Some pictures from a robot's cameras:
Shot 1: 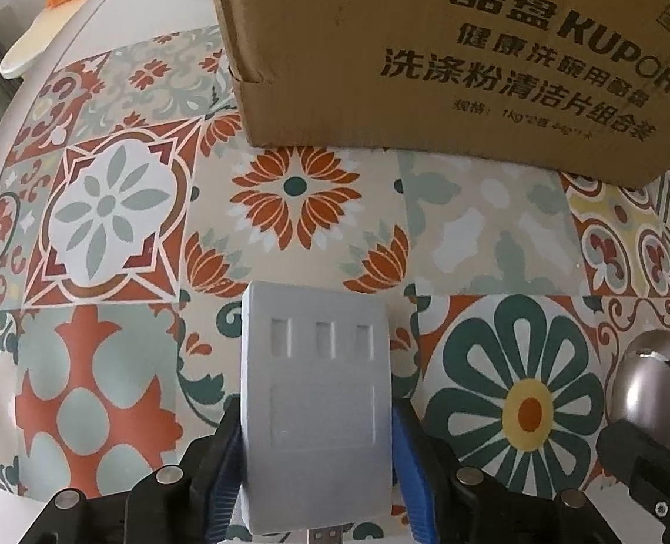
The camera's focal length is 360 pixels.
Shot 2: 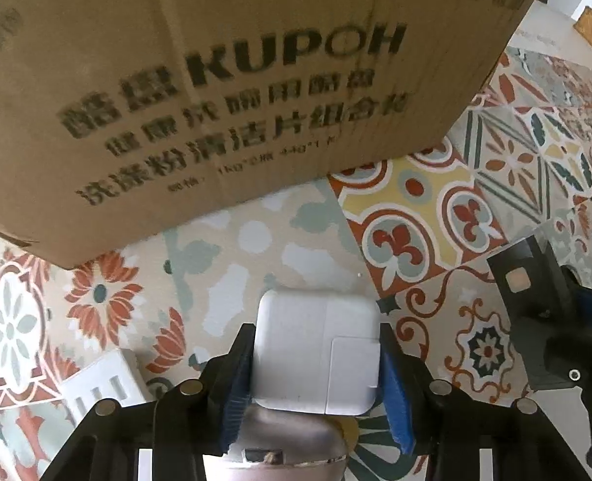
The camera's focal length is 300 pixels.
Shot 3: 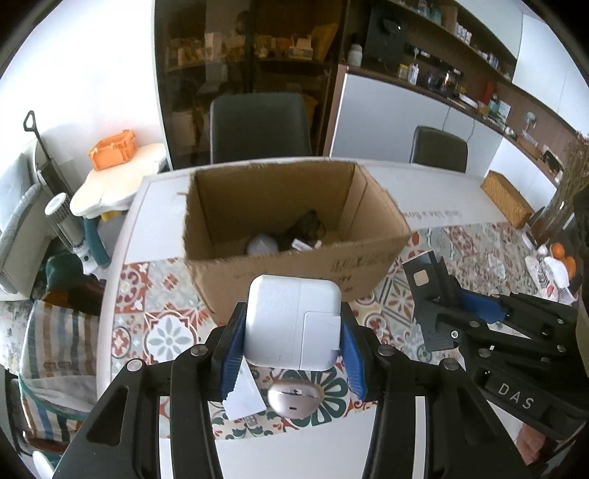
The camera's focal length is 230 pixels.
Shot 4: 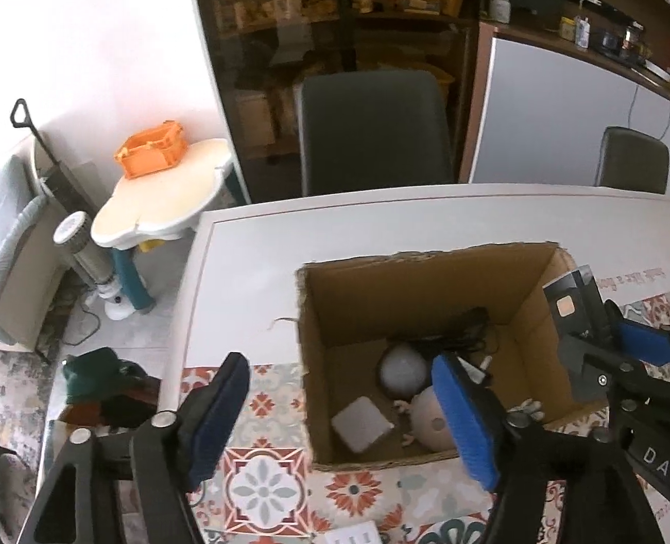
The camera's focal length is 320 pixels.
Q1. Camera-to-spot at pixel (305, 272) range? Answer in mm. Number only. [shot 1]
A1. 137

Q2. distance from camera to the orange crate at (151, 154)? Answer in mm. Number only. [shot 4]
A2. 1076

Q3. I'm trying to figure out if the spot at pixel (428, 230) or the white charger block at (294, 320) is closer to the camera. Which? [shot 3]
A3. white charger block at (294, 320)

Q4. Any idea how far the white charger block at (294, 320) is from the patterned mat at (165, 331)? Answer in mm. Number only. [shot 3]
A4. 266

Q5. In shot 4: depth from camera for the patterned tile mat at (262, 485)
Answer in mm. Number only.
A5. 262

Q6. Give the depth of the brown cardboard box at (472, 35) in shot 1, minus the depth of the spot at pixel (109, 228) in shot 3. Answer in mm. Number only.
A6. -1171

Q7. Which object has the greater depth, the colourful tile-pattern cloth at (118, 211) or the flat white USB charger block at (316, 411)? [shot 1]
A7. colourful tile-pattern cloth

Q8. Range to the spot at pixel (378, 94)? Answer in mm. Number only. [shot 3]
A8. 828

